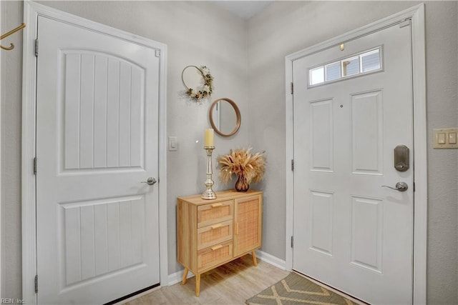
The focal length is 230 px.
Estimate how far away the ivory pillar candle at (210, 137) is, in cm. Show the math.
Edges: (209, 128), (209, 148)
True size ≈ 17.2 cm
Size in pixels = 148 − 128 = 20 px
Depth = focal length × true size ÷ size in pixels = 230 × 17.2 ÷ 20 = 197.8 cm
